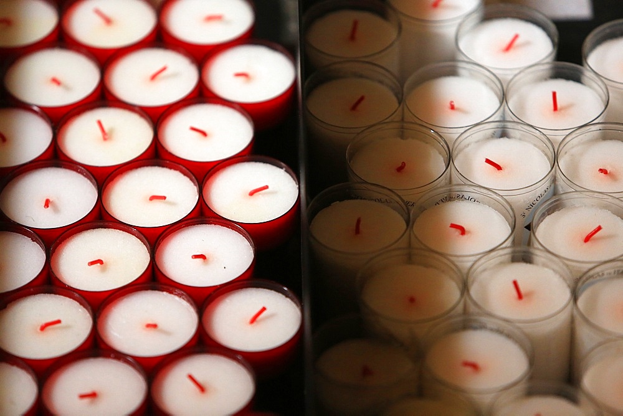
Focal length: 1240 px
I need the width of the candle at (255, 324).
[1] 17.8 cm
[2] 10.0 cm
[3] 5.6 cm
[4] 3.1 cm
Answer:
[3]
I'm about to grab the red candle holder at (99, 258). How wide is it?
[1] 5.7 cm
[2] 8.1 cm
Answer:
[1]
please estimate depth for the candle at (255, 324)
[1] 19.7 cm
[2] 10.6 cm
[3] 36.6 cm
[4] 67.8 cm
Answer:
[4]
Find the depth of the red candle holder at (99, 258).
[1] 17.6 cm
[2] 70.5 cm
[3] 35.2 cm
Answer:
[2]
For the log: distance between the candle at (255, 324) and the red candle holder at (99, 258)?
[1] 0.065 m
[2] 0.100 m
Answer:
[2]
